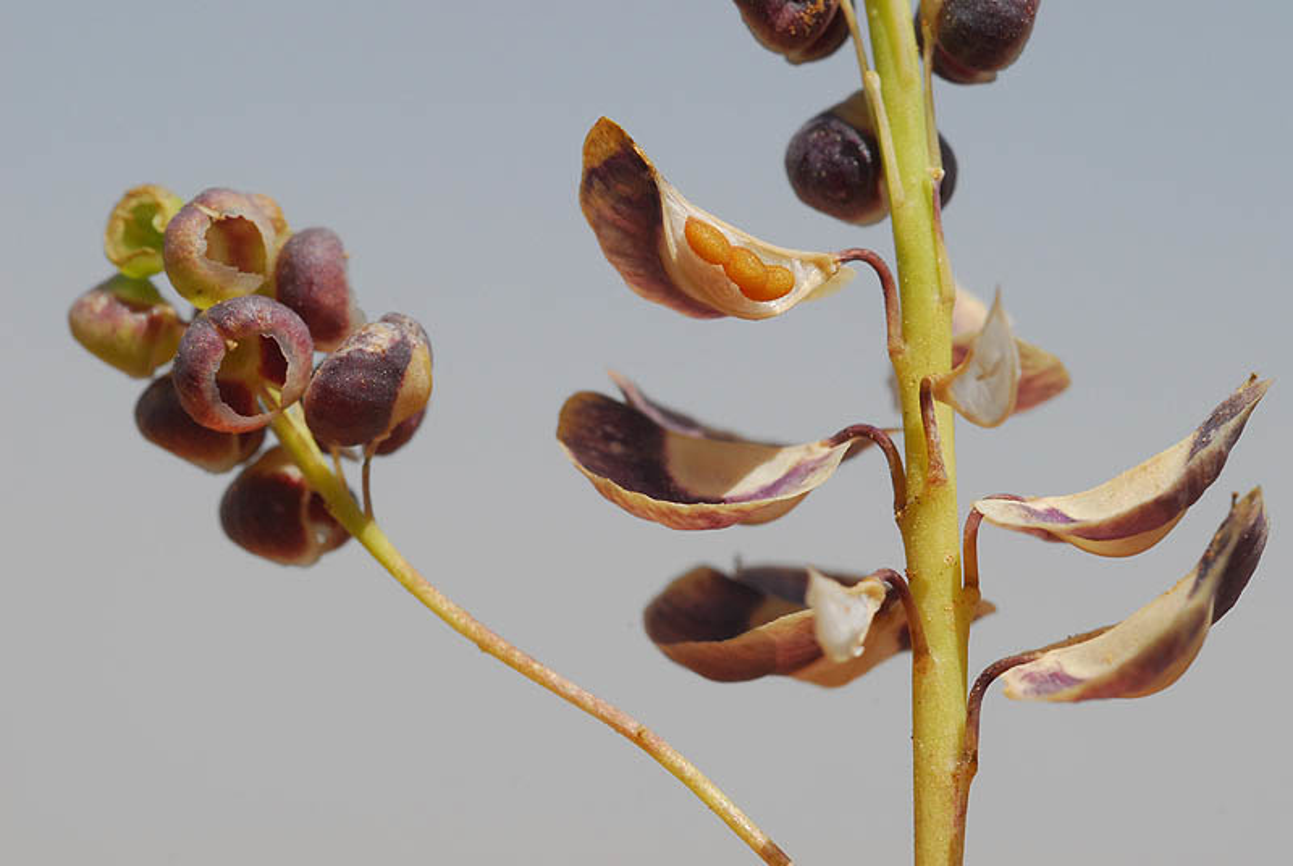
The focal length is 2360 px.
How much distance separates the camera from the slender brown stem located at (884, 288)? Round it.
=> Looks like 4 inches.
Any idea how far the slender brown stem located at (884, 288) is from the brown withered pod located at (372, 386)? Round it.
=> Estimated: 1 inch.
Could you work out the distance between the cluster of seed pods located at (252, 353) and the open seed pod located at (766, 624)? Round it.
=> Approximately 1 inch.
